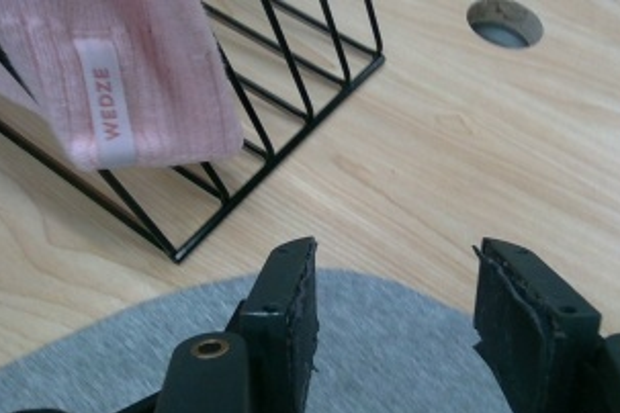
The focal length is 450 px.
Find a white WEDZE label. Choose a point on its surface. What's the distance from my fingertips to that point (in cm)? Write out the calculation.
Where the fingertips would meet: pixel (394, 271), depth ~ 11.2 cm
White WEDZE label: pixel (105, 90), depth ~ 14.0 cm
Ahead = object depth - fingertip depth = 14.0 - 11.2 = 2.8 cm
Right of the fingertips ~ -8.9 cm
Down from the fingertips ~ -5.5 cm
Total distance = sqrt(ahead**2 + right**2 + down**2) = sqrt(2.8**2 + (-8.9)**2 + (-5.5)**2) = 10.8 cm
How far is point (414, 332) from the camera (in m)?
0.175
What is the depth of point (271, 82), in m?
0.235
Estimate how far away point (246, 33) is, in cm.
24.9
